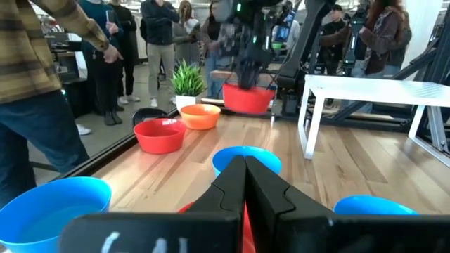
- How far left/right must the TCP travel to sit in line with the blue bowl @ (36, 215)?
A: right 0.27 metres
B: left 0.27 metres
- B
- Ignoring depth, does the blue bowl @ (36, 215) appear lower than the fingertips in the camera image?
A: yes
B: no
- A
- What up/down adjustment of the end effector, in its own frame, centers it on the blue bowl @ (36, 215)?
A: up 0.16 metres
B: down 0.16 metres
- B
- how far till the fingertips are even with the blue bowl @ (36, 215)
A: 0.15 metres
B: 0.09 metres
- A
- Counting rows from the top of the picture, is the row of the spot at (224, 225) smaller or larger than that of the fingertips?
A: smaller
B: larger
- B
